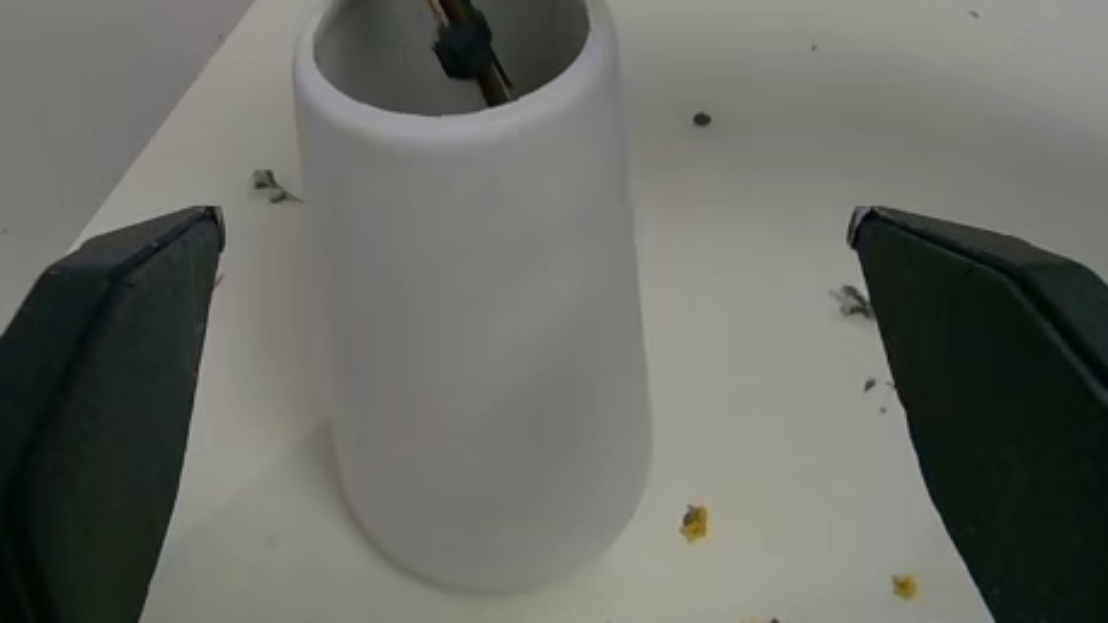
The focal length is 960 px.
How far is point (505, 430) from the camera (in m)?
0.185
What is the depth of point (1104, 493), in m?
0.065
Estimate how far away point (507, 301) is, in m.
0.166
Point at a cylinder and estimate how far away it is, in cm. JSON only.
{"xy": [471, 265], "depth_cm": 16.0}
